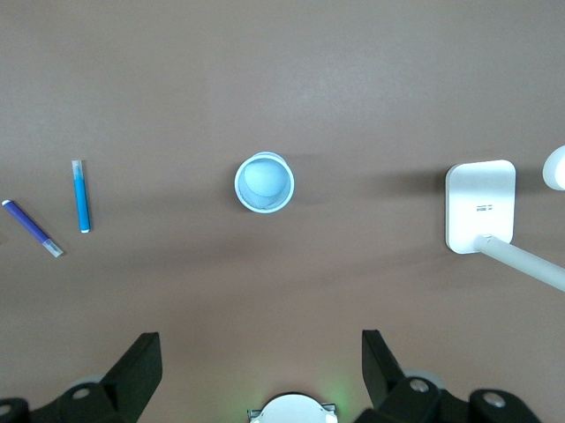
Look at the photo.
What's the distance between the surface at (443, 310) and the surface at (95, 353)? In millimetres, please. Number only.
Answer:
707
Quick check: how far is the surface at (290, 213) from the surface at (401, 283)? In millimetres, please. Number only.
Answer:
255
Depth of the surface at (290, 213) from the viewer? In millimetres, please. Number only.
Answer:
626
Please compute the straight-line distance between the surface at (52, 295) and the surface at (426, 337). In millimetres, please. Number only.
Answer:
746
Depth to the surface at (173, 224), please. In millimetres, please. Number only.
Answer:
629
